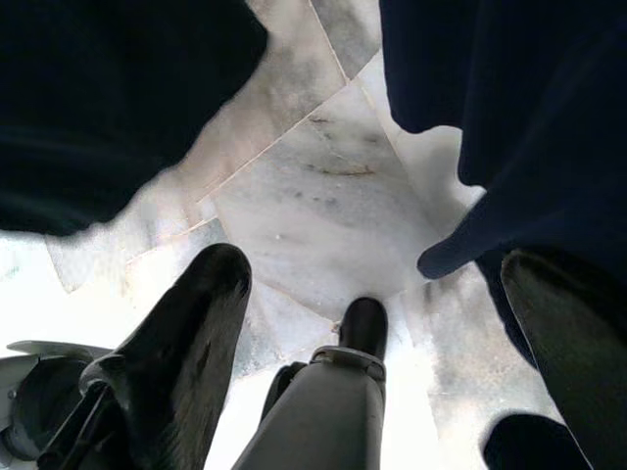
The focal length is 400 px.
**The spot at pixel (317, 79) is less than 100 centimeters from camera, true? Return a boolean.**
true

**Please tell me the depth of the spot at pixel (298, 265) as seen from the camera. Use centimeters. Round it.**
I'd estimate 64 centimeters.

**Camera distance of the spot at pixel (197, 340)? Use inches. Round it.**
It's roughly 3 inches from the lens.

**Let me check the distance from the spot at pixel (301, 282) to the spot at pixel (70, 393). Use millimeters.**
Just about 360 millimeters.

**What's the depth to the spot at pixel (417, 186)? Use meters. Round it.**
Somewhere near 0.61 meters.

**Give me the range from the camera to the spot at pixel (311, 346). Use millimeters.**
That's 631 millimeters.

